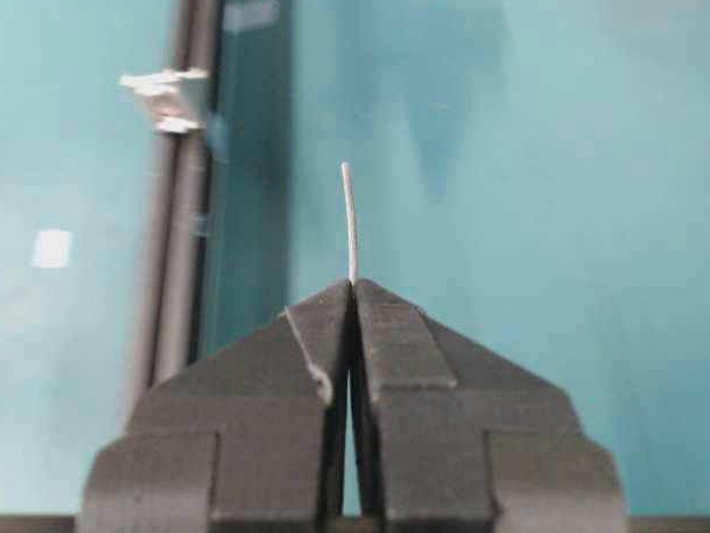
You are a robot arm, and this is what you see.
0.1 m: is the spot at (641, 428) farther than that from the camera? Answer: yes
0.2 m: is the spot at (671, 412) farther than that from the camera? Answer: yes
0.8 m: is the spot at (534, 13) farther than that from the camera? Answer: no
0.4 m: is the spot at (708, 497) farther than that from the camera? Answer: no
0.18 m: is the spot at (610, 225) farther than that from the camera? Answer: yes
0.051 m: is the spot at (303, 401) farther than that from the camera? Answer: yes
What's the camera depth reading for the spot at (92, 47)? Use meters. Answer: 0.381 m
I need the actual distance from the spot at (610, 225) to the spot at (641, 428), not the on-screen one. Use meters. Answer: 0.082 m
